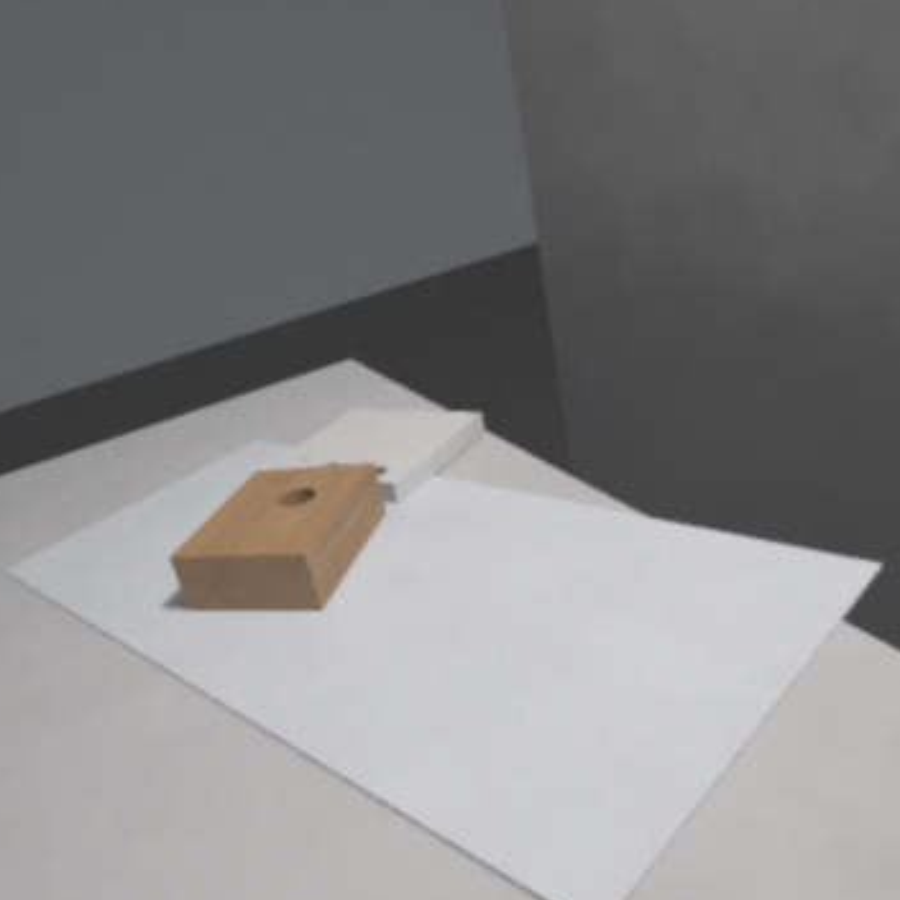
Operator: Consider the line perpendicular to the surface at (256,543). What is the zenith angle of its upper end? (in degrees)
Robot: 2
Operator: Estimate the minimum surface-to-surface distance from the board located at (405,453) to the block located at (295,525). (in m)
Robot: 0.015
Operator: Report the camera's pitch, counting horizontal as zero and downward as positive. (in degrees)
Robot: 22
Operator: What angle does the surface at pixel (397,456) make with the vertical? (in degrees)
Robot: 89
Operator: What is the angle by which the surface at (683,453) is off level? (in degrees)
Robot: 90
